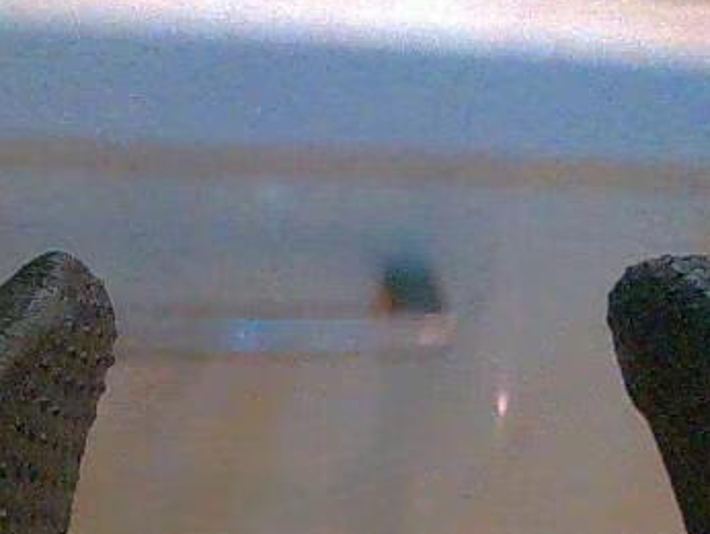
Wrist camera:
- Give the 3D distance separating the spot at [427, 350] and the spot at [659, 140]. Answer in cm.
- approx. 9.9 cm
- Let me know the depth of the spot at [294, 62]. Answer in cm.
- approx. 20.8 cm
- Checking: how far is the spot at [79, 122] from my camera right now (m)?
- approx. 0.205 m
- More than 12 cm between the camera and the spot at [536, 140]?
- yes
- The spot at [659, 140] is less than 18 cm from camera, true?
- no
